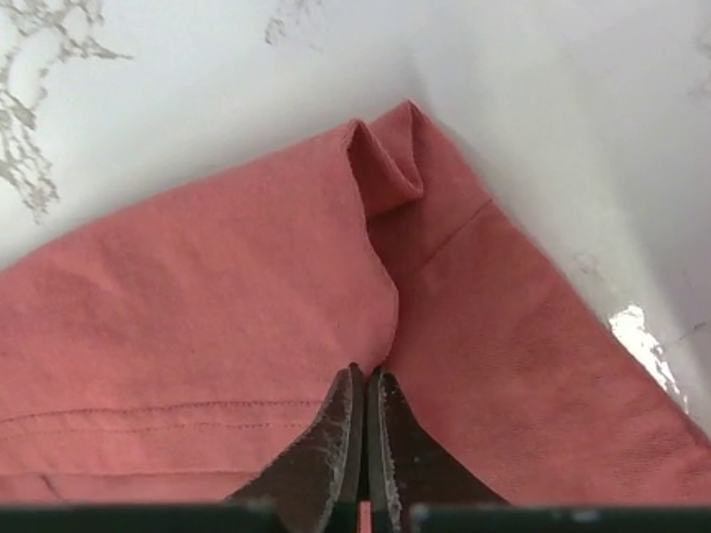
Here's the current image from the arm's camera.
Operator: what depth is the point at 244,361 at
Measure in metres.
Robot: 0.171m
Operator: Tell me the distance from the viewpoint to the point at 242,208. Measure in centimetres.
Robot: 15.9cm
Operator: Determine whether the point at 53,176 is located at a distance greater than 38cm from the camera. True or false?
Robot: false
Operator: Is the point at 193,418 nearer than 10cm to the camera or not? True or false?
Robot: false
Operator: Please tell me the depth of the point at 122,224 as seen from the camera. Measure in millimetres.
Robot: 170mm
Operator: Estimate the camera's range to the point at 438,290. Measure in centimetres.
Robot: 16.4cm
